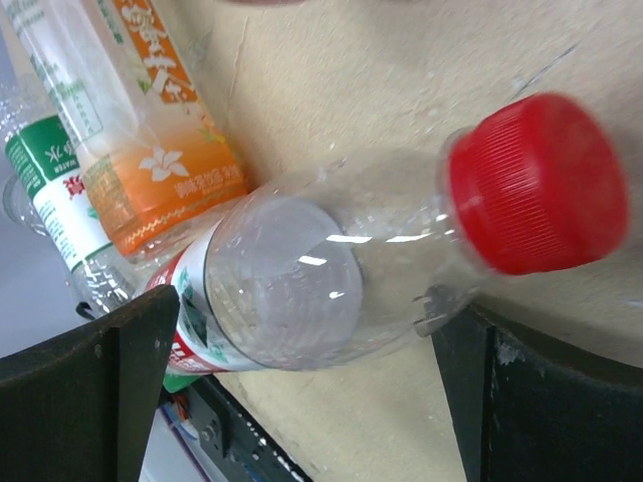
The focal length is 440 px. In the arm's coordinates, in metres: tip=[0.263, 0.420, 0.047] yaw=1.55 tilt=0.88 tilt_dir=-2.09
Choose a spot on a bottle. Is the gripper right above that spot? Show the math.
Bottle: at (347, 258)
Spot straight below the gripper: (302, 292)
Error right in the picture ≈ 0.032 m
Error up in the picture ≈ 0.034 m
Picture right, in the arm's axes = (cos(yaw), sin(yaw)) = (cos(1.55), sin(1.55)) = (0.021, 1.000)
Picture up, in the arm's axes = (-sin(yaw), cos(yaw)) = (-1.000, 0.021)
Move = error right · picture right + error up · picture up = 0.032 · (0.021, 1.000) + 0.034 · (-1.000, 0.021) = (-0.033, 0.033) m
Target = tip + move = (0.263, 0.420) + (-0.033, 0.033) = (0.230, 0.453) m
Length of the move = √((-0.033)² + 0.033²) = 0.047 m
Lined up (within 0.02 m)? 0.047 ≥ 0.02, so no
